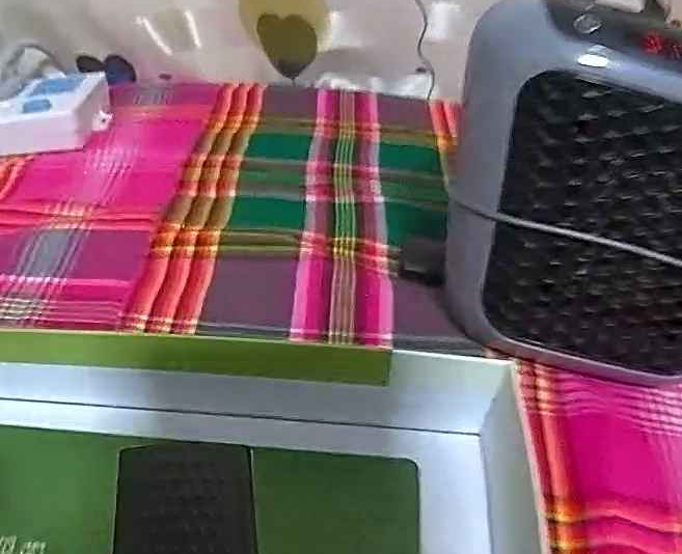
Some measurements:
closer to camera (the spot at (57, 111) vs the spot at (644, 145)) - the spot at (644, 145)
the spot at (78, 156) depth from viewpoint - 36 cm
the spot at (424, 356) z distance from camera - 19 cm
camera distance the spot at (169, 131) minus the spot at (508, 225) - 18 cm
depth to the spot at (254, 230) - 29 cm
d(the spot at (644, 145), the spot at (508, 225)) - 5 cm
